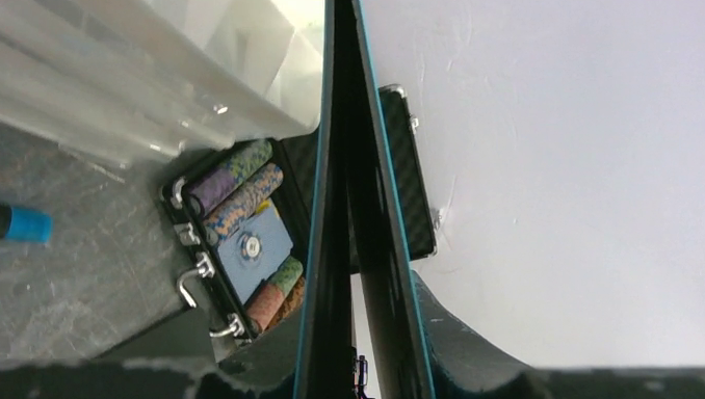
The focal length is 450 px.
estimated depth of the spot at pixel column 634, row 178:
26 inches
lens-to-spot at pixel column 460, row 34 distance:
27 inches
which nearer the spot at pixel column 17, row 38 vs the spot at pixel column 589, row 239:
The spot at pixel column 17, row 38
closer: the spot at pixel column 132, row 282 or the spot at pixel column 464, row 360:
The spot at pixel column 464, row 360
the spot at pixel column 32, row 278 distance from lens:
16 inches
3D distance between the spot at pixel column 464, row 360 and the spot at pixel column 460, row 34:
28 inches
